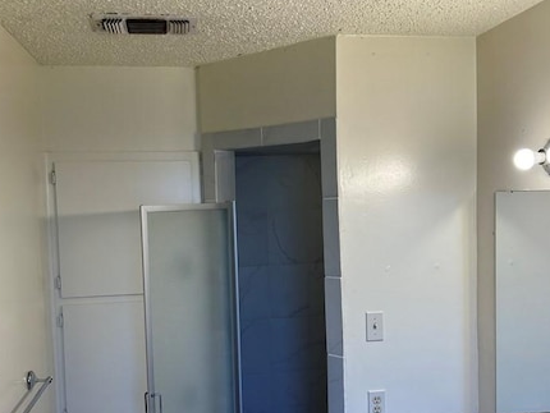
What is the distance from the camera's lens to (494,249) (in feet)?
7.33

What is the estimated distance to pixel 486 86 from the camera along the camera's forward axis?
2.30 metres

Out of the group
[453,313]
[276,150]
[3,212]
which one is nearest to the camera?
[3,212]

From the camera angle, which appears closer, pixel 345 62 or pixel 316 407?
pixel 345 62

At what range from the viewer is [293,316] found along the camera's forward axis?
11.2ft

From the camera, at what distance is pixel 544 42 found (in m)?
1.96

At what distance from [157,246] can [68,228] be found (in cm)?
58

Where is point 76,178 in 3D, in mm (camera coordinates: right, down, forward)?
(-968, -135, 2686)

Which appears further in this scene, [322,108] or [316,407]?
[316,407]

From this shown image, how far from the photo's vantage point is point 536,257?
2065 mm

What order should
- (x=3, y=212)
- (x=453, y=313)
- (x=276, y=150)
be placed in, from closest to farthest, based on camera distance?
1. (x=3, y=212)
2. (x=453, y=313)
3. (x=276, y=150)

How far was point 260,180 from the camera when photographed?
132 inches

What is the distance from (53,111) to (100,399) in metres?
1.43

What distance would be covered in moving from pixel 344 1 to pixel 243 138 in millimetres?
847

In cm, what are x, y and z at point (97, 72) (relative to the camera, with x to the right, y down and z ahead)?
(-85, -64, 268)

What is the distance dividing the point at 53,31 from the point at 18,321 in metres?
1.12

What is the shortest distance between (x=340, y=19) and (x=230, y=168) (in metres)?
0.96

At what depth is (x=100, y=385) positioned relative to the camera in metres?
2.71

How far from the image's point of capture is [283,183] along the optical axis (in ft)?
11.1

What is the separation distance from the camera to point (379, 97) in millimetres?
2304

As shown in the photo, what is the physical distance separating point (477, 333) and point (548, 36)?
47.4 inches

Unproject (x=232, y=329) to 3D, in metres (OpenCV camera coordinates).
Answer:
(-0.20, 0.59, 2.60)

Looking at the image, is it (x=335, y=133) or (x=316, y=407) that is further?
(x=316, y=407)
